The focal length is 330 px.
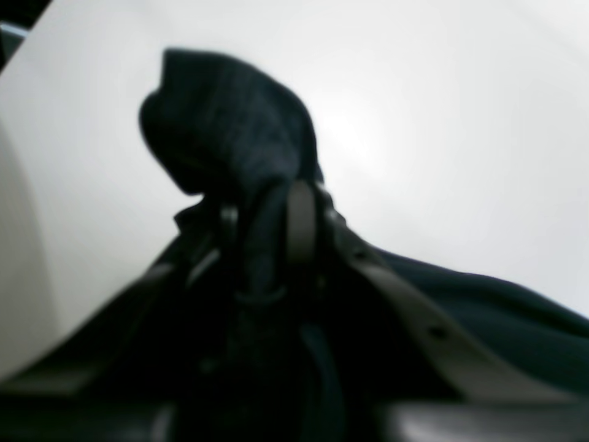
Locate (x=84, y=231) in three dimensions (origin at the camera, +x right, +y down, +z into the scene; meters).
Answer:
(-0.139, 0.007, 0.211)

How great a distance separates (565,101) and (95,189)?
389 millimetres

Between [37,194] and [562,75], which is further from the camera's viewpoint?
[562,75]

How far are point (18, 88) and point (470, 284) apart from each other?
1.167 ft

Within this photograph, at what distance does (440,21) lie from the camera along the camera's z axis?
317mm

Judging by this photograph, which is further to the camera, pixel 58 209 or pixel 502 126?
pixel 502 126

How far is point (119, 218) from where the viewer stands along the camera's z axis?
0.712ft

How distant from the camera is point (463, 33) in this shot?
315 millimetres

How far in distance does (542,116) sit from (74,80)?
0.382m

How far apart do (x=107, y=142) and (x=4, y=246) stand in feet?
0.314

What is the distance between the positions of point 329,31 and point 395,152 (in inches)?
4.99

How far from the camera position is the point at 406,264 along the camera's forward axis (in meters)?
0.232

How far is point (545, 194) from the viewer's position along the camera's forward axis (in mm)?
271

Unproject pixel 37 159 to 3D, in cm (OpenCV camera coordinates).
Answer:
(-18.1, -4.3, 22.1)

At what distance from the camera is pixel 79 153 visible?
22.8 cm

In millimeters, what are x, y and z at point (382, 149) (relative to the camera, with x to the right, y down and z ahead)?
(67, -55, 263)

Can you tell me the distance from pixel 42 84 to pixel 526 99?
0.395 m

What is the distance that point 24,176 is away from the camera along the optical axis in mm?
216

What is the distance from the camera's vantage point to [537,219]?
26.3cm

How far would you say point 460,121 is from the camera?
28.2cm
